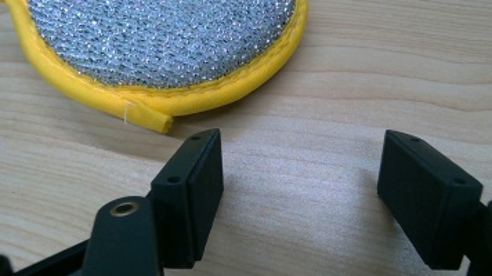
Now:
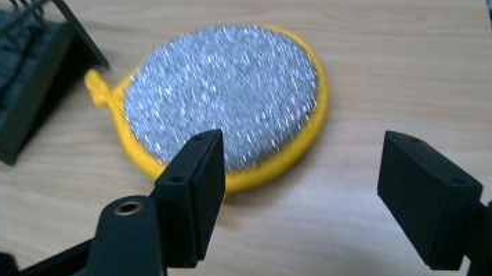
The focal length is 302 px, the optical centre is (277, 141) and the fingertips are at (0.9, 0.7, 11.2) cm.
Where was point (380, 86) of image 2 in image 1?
[366, 12]
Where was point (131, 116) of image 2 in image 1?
[39, 13]
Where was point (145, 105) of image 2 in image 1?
out of view
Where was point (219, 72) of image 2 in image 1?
out of view
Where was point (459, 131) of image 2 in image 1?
[454, 63]
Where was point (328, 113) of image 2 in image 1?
[303, 38]
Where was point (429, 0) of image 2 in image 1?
out of view
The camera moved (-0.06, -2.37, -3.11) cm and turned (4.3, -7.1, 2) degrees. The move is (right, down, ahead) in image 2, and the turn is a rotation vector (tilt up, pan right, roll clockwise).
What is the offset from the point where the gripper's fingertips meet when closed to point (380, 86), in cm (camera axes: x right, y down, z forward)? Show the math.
Same point in image 1: (366, 12)
Lens distortion: small
Corrected for the turn = (366, 12) rotated by (-4.3, 7.1, -2) degrees = (401, 29)
Parallax in y = 29 - 86 = -57 px
Pixels from centre = 29 - 141 = -112 px
Depth = (focal length × move down - pixels from centre × move ahead) / parallax = (302 × (-2.37) - (-112) × (-3.11)) / (-57) = (-715.74 - 348.32) / (-57) = -1064.06 / (-57) = 18.7 cm
Right of the camera = (x - centre x) × depth / focal length = (380 - 277) × 18.7 / 302 = 6.4 cm
Down from the camera = (y - centre y) × depth / focal length = (86 - 141) × 18.7 / 302 = -3.4 cm
From the fingertips = (right, down, depth) - fingertips = (6.4, -3.4, 18.7) - (0.9, 0.7, 11.2) = (5.5, -4.1, 7.5) cm
Would the fingertips close on that exact spot? no
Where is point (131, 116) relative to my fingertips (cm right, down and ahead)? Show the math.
Same point in image 1: (39, 13)
Lens distortion: small
Corrected for the turn = (39, 13) rotated by (-4.3, 7.1, -2) degrees = (96, 55)
Parallax in y = 55 - 116 = -61 px
Pixels from centre = 55 - 141 = -86 px
Depth = (focal length × move down - pixels from centre × move ahead) / parallax = (302 × (-2.37) - (-86) × (-3.11)) / (-61) = (-715.74 - 267.46) / (-61) = -983.2 / (-61) = 16.1 cm
Right of the camera = (x - centre x) × depth / focal length = (131 - 277) × 16.1 / 302 = -7.8 cm
Down from the camera = (y - centre y) × depth / focal length = (116 - 141) × 16.1 / 302 = -1.3 cm
From the fingertips = (right, down, depth) - fingertips = (-7.8, -1.3, 16.1) - (0.9, 0.7, 11.2) = (-8.7, -2.0, 4.9) cm
Would the fingertips close on that exact spot? no
